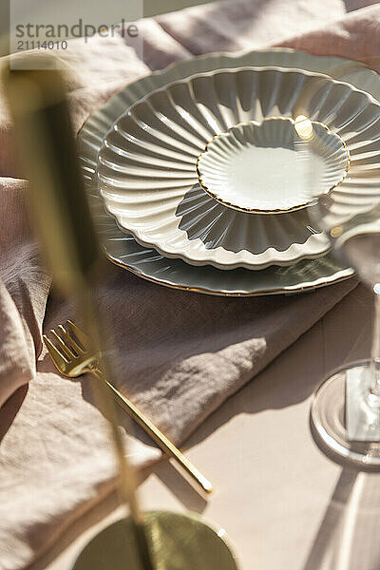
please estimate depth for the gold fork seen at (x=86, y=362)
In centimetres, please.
67.5
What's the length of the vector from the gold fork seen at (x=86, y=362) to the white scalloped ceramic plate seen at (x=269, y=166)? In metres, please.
0.200
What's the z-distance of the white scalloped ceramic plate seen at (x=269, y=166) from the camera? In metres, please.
0.758
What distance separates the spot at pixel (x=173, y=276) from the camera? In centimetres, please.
69.5
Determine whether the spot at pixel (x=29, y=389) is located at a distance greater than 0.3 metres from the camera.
Yes.
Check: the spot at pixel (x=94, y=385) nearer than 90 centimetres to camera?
Yes.
